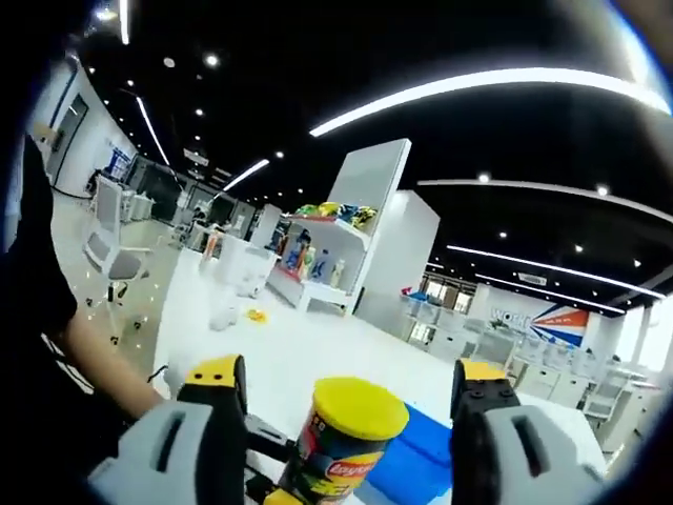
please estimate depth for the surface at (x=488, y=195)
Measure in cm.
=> 293.7 centimeters, roughly.
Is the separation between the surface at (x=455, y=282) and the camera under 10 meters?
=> Yes
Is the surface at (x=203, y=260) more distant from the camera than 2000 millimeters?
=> No
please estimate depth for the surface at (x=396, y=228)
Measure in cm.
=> It's 313.4 centimeters away.
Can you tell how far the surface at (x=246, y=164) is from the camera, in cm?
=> Approximately 490.1 centimeters.
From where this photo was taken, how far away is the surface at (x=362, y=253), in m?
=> That's 1.374 meters.
